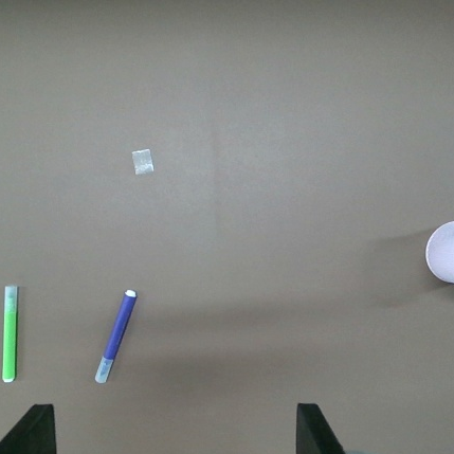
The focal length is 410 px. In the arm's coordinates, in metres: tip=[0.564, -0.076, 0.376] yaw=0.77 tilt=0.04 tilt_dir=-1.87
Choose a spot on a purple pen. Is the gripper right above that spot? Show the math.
Purple pen: pixel (129, 296)
Spot straight below the gripper: (204, 275)
Gap right in the image ≈ -0.098 m
Gap up in the image ≈ -0.026 m
Image right, in the arm's axes = (cos(yaw), sin(yaw)) = (cos(0.77), sin(0.77)) = (0.718, 0.696)
Image up, in the arm's axes = (-sin(yaw), cos(yaw)) = (-0.696, 0.718)
Move = gap right × image right + gap up × image up = -0.098 × (0.718, 0.696) + (-0.026) × (-0.696, 0.718) = (-0.052, -0.087) m
Goal = tip + move = (0.564, -0.076) + (-0.052, -0.087) = (0.512, -0.163) m
Distance to move = √((-0.052)² + (-0.087)²) = 0.101 m
Lined up (within 0.02 m)? 0.101 ≥ 0.02, so no
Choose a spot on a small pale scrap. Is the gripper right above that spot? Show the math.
Small pale scrap: pixel (143, 164)
Spot straight below the gripper: (204, 275)
Gap right in the image ≈ -0.077 m
Gap up in the image ≈ 0.146 m
Image right, in the arm's axes = (cos(yaw), sin(yaw)) = (cos(0.77), sin(0.77)) = (0.718, 0.696)
Image up, in the arm's axes = (-sin(yaw), cos(yaw)) = (-0.696, 0.718)
Move = gap right × image right + gap up × image up = -0.077 × (0.718, 0.696) + 0.146 × (-0.696, 0.718) = (-0.157, 0.051) m
Goal = tip + move = (0.564, -0.076) + (-0.157, 0.051) = (0.407, -0.025) m
Distance to move = √((-0.157)² + 0.051²) = 0.165 m
Lined up (within 0.02 m)? 0.165 ≥ 0.02, so no
